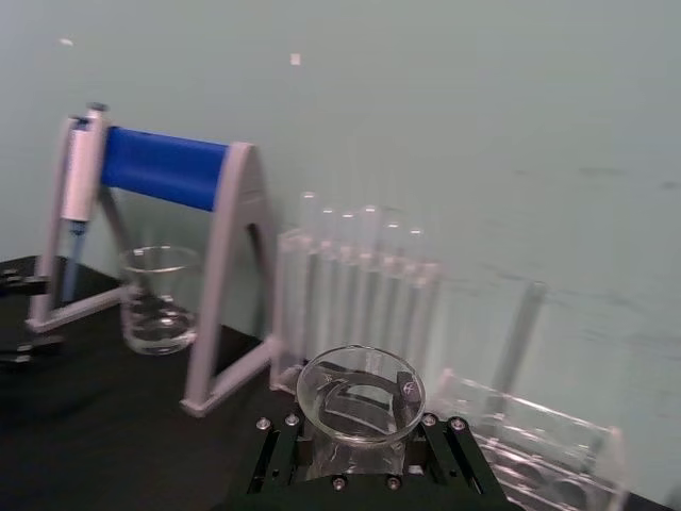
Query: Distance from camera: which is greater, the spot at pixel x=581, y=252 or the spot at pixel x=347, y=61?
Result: The spot at pixel x=347, y=61.
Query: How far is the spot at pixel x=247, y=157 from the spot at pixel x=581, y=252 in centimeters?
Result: 31.7 cm.
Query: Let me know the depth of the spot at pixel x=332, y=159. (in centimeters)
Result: 46.1 cm.
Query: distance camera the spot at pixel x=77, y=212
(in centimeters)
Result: 48.3 cm.
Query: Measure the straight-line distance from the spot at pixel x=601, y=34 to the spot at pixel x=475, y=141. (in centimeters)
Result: 11.9 cm.
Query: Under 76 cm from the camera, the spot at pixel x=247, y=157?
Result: Yes.
